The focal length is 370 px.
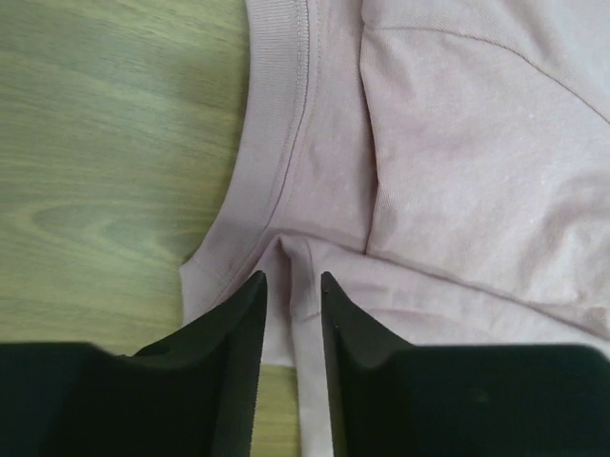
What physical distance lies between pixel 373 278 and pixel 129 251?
115mm

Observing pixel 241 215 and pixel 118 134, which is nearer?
pixel 118 134

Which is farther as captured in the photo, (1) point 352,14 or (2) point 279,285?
(2) point 279,285

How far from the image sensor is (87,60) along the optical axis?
0.445 ft

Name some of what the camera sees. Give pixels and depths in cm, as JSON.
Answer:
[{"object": "ribbed neckband", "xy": [276, 105], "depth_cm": 15.5}]

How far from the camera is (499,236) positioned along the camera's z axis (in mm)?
202

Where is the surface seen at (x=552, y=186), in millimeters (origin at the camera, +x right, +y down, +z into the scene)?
(132, -25, 199)

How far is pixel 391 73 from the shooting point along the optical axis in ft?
0.527

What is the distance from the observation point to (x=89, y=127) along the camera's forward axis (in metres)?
0.143

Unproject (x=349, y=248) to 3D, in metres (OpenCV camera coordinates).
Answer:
(0.021, 0.008, 0.185)

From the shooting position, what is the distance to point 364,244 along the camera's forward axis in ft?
0.610

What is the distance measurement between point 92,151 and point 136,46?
44 millimetres

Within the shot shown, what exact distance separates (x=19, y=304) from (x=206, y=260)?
0.081 m

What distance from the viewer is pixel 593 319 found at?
0.237 metres

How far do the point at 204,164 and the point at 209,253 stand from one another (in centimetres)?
4.1

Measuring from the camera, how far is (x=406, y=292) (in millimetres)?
196

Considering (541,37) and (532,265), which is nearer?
(541,37)

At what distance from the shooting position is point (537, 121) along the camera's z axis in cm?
18.4
